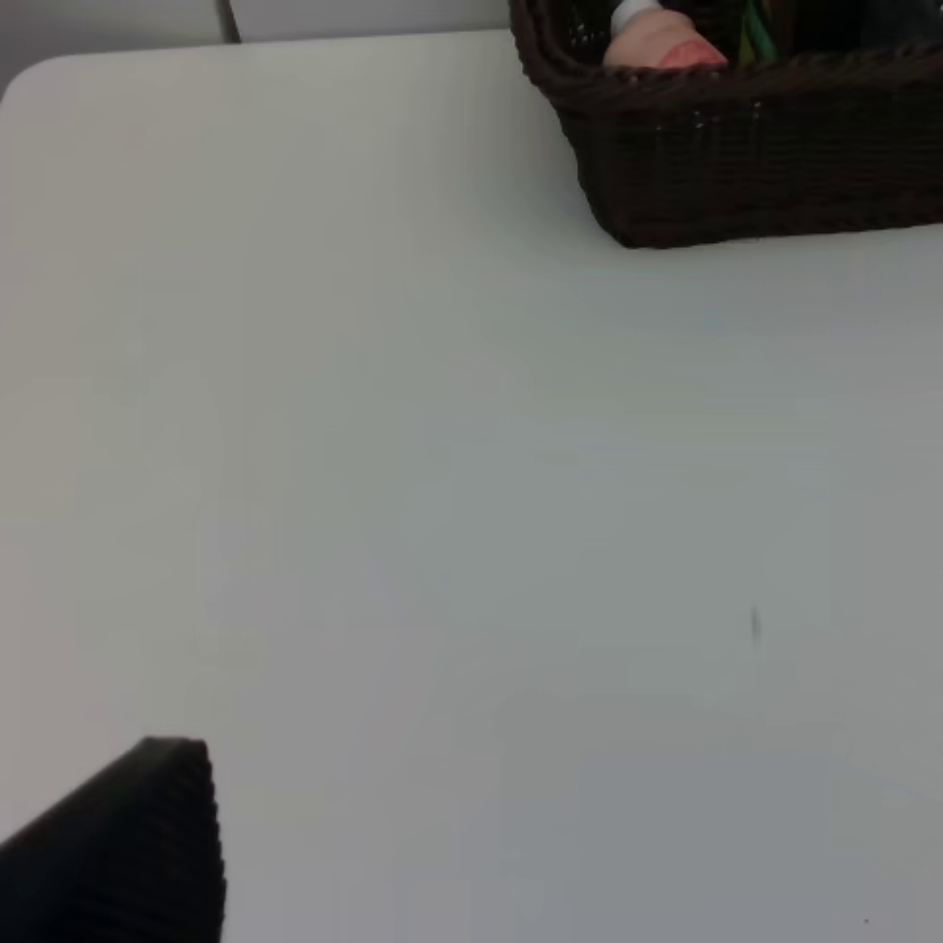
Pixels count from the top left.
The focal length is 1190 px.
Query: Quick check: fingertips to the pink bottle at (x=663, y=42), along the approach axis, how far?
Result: 415 mm.
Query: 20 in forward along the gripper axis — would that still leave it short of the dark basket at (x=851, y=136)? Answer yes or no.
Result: No
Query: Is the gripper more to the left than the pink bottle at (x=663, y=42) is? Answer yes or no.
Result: Yes
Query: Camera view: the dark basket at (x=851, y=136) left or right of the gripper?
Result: Right, I think.
